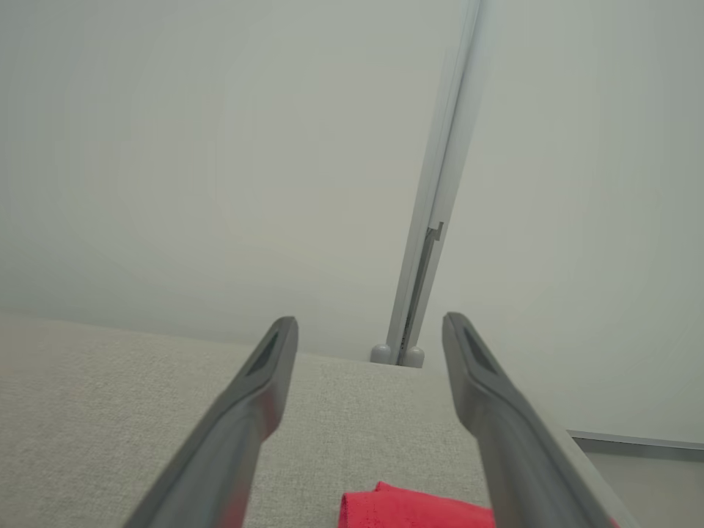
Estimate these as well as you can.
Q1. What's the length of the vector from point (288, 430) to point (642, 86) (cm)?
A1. 72.3

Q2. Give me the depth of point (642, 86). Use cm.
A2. 57.1

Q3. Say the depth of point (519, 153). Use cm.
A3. 61.4

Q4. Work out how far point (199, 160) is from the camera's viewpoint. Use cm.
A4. 63.9

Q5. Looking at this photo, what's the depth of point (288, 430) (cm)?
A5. 29.0

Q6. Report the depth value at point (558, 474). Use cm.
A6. 5.6

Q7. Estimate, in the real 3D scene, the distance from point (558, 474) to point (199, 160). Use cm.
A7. 68.5

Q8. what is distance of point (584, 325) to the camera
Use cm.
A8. 69.9

